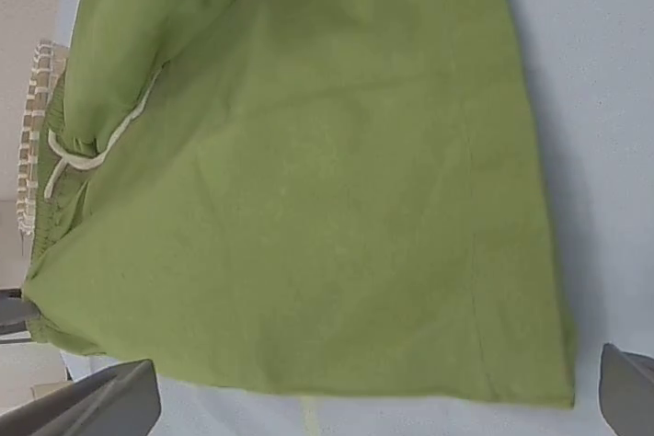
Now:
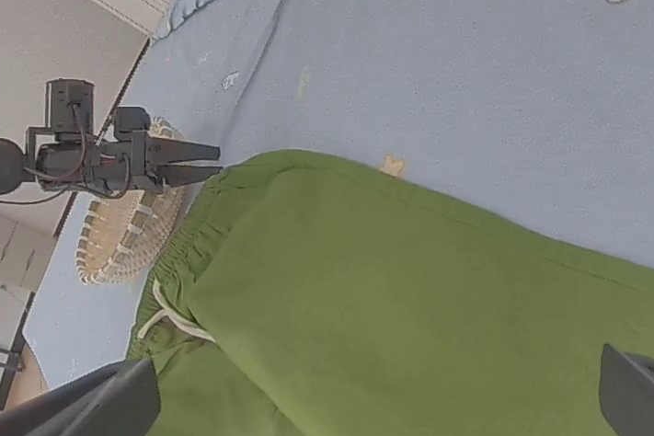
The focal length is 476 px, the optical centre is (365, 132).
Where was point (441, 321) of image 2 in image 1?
[233, 152]
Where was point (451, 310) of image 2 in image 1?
[245, 133]
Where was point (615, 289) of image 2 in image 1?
[436, 27]
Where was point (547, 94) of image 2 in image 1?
out of view
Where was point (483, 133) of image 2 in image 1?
out of view
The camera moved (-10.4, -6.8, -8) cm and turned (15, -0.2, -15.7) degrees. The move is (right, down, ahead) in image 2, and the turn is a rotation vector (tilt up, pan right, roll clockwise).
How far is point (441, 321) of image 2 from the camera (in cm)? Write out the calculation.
In image 1: (233, 152)
Lens distortion: too large to triangulate
Estimated depth ≈ 26.4 cm
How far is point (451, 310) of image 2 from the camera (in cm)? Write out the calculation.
In image 1: (245, 133)
Lens distortion: too large to triangulate
Estimated depth ≈ 26.7 cm
